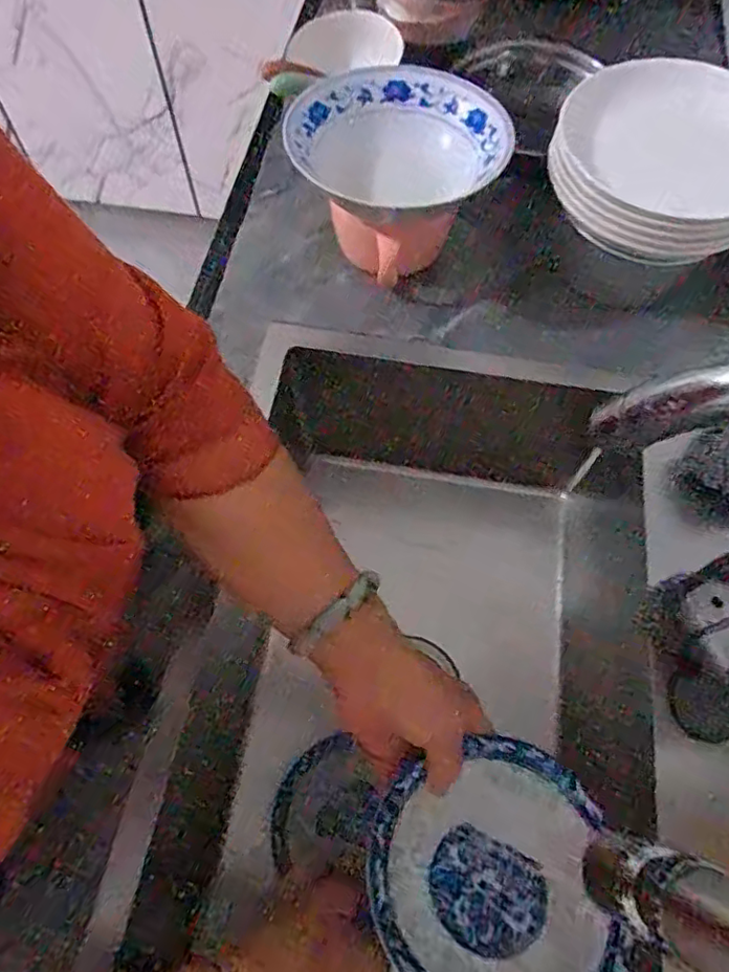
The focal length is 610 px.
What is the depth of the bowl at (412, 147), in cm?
55.2
